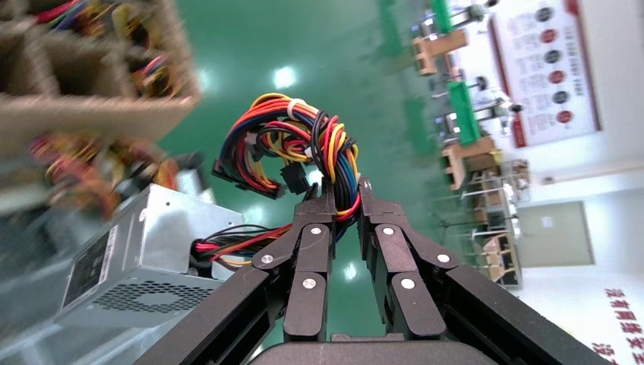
Of the point at 422,333 and the point at 272,265, the shallower in depth is the point at 422,333.
The estimated depth of the point at 168,344 from the camera is 2.8 inches.
The range from the camera to the point at 115,48 is 17.0 inches.
From the viewpoint of this photo, the point at 399,285 is 3.4 inches away.
From where the picture was taken, the point at 494,345 is about 3.2 inches away.
